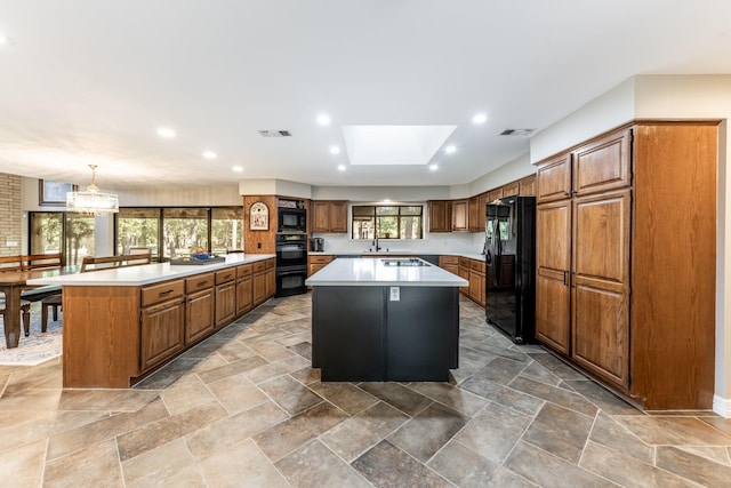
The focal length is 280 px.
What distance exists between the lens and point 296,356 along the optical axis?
2916 mm

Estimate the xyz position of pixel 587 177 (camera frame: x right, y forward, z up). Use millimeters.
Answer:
(1928, 2443, 575)

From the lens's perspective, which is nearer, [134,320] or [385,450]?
[385,450]

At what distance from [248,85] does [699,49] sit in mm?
3065

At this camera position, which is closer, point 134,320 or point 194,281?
point 134,320

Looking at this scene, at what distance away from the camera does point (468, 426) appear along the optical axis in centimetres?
183

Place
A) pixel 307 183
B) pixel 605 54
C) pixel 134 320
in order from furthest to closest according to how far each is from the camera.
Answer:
pixel 307 183 → pixel 134 320 → pixel 605 54

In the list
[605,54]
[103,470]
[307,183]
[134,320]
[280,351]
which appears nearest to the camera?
[103,470]

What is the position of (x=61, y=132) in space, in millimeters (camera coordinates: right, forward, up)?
(-3415, 3158, 1256)

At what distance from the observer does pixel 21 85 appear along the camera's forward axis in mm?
2172

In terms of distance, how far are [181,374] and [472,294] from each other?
4587mm

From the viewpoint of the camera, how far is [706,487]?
139 centimetres

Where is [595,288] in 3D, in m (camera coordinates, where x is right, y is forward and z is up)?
(1.94, 2.37, -0.38)

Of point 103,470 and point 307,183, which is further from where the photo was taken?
point 307,183

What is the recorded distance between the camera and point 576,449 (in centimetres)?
163

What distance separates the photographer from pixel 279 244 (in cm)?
570

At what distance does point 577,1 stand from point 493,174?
3.73m

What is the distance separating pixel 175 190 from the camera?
710 centimetres

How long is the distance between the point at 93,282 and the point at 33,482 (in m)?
1.35

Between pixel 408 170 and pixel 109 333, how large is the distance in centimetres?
445

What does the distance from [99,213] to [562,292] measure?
7197 millimetres

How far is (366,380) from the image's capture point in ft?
7.91

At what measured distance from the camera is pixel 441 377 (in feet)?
7.91
